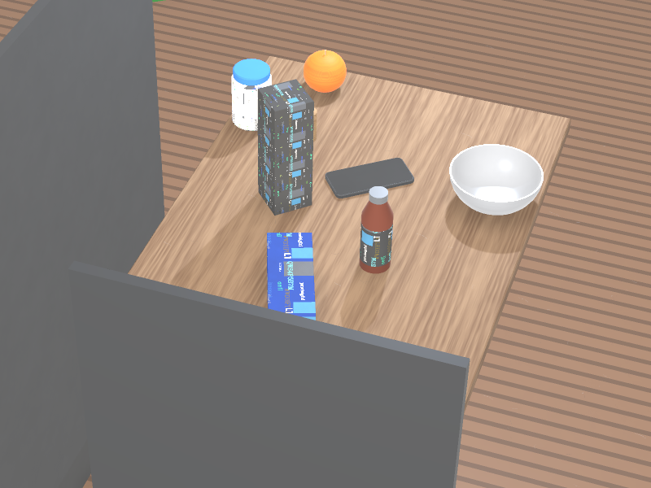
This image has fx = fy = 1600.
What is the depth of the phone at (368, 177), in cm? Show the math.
Physical span: about 14.4 cm
Edges: (330, 186), (409, 169)
Span in pixels = sqrt((409 - 330)^2 + (186 - 169)^2) = 81 px
Distance from the camera = focal length * physical span / span in pixels = 1600 * 14.4 / 81 = 284.4 cm
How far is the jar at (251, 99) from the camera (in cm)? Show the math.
Physical span: about 12.7 cm
Edges: (251, 58), (251, 130)
Span in pixels = 130 - 58 = 72 px
Distance from the camera = focal length * physical span / span in pixels = 1600 * 12.7 / 72 = 282.2 cm
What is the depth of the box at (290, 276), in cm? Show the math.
Physical span: about 7.1 cm
Edges: (267, 276), (313, 276)
Span in pixels = 313 - 267 = 46 px
Distance from the camera = focal length * physical span / span in pixels = 1600 * 7.1 / 46 = 247.0 cm
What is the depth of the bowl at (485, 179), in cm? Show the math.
Physical span: about 15.6 cm
Edges: (450, 179), (543, 179)
Span in pixels = 543 - 450 = 93 px
Distance from the camera = focal length * physical span / span in pixels = 1600 * 15.6 / 93 = 268.4 cm
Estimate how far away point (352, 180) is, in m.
2.74
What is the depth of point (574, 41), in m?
4.60
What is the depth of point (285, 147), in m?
2.59
